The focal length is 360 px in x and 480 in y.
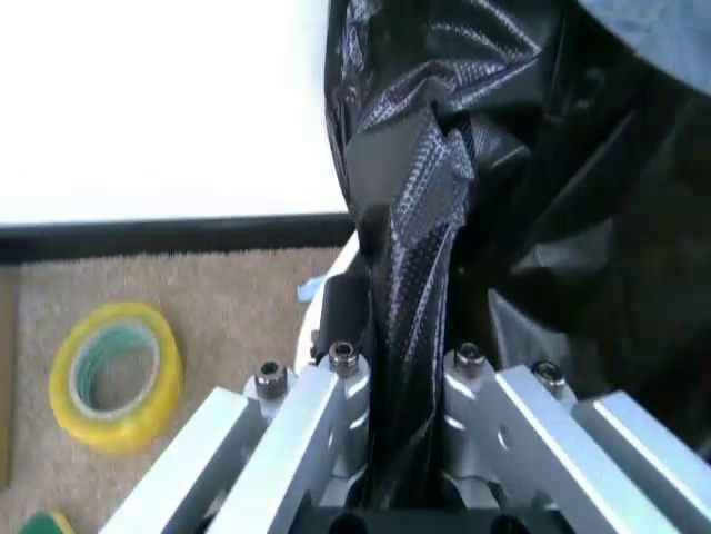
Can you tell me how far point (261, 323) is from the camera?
485 mm

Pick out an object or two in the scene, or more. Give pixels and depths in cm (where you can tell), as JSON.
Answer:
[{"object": "yellow tape roll", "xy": [111, 373], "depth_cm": 42.1}, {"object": "garbage bag", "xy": [406, 256]}]

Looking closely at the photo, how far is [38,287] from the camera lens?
0.449 meters

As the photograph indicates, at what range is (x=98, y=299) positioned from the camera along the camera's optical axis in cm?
45.7

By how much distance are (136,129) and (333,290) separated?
35.3cm

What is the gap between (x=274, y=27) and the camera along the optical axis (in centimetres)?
32.8

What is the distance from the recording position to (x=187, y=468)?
0.066 m

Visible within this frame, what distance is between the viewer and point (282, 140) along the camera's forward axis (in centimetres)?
41.4

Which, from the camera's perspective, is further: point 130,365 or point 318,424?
point 130,365

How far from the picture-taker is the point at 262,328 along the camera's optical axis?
1.578 ft

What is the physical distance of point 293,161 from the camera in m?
0.440

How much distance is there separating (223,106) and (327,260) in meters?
0.229

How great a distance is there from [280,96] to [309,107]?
0.033 metres

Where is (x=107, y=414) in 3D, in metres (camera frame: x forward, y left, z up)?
(0.369, 0.256, -0.113)

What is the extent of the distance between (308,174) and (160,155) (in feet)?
0.552

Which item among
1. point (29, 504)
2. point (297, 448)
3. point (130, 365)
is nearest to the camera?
point (297, 448)

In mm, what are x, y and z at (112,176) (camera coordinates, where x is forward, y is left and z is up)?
(403, 273, 78)

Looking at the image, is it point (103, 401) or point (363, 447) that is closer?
point (363, 447)
